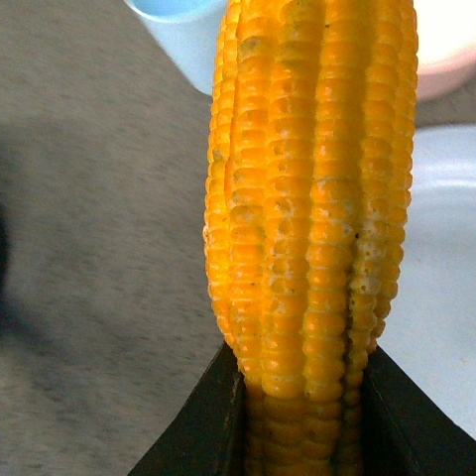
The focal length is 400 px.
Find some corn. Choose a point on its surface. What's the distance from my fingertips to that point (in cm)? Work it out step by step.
Where the fingertips would meet: at (293, 331), depth ~ 10.0 cm
Corn: at (308, 180), depth ~ 7.4 cm
Ahead = object depth - fingertip depth = 7.4 - 10.0 = -2.6 cm
Right of the fingertips ~ 0.1 cm
Down from the fingertips ~ -3.4 cm
Total distance = sqrt(ahead**2 + right**2 + down**2) = sqrt((-2.6)**2 + 0.1**2 + (-3.4)**2) = 4.3 cm
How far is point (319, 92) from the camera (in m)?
0.075
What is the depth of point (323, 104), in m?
0.074
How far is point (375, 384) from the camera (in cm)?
7.4
